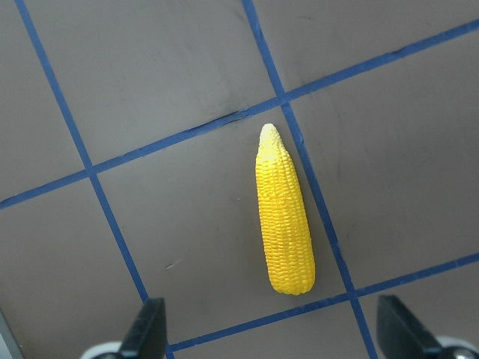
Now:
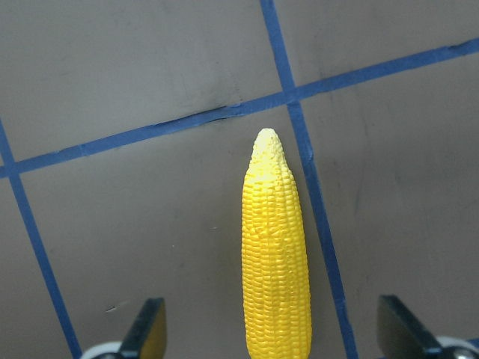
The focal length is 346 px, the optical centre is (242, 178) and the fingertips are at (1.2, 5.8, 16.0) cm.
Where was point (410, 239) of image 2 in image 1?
[381, 195]
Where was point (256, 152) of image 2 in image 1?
[262, 141]
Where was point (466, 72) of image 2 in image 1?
[406, 69]
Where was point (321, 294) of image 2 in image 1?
[320, 240]
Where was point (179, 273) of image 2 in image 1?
[216, 235]
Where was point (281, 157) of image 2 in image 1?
[279, 142]
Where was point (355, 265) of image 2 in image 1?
[343, 217]
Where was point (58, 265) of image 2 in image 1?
[129, 238]
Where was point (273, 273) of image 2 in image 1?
[281, 222]
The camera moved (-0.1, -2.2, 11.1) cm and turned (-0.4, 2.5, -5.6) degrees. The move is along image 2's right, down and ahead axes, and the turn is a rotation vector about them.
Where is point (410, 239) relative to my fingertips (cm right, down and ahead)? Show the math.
Same point in image 1: (381, 195)
Lens distortion: small
Corrected for the turn = (381, 195) rotated by (0.4, -2.5, 5.6) degrees = (362, 205)
Disparity in x = 362 − 410 = -48 px
Pixels from centre = 362 − 242 = 120 px
Depth = (focal length × move right − pixels from centre × move ahead) / disparity = (346 × (-0.1) − 120 × 11.1) / (-48) = (-34.6 − 1332) / (-48) = -1366.6 / (-48) = 28.5 cm
Right of the camera = (x − centre x) × depth / focal length = (410 − 242) × 28.5 / 346 = 13.8 cm
Down from the camera = (y − centre y) × depth / focal length = (239 − 178) × 28.5 / 346 = 5.0 cm
Offset = (right, down, depth) − fingertips = (13.8, 5.0, 28.5) − (1.2, 5.8, 16.0) = (12.6, -0.8, 12.5) cm
Is that point where the fingertips would close? no
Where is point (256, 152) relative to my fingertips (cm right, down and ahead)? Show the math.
Same point in image 1: (262, 141)
Lens distortion: small, but the shift is too small to rely on once the turn is undone
Depth by eye ≈ 25.2 cm
Right of the camera = (x − centre x) × depth / focal length = (256 − 242) × 25.2 / 346 = 1.0 cm
Down from the camera = (y − centre y) × depth / focal length = (152 − 178) × 25.2 / 346 = -1.9 cm
Offset = (right, down, depth) − fingertips = (1.0, -1.9, 25.2) − (1.2, 5.8, 16.0) = (-0.2, -7.7, 9.2) cm
Is that point where the fingertips would close? no
